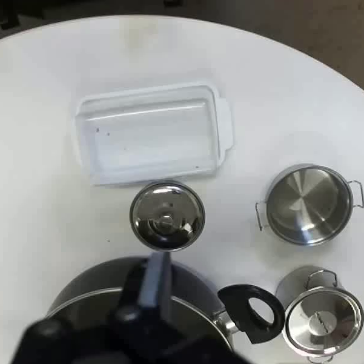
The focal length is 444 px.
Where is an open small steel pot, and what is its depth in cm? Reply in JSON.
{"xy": [309, 205], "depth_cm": 53.8}
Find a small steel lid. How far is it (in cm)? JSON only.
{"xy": [167, 216], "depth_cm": 55.0}
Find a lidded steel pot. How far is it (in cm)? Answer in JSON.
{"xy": [324, 321], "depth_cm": 54.1}
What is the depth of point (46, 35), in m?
0.48
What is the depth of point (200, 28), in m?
0.48
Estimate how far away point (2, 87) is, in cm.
49.8
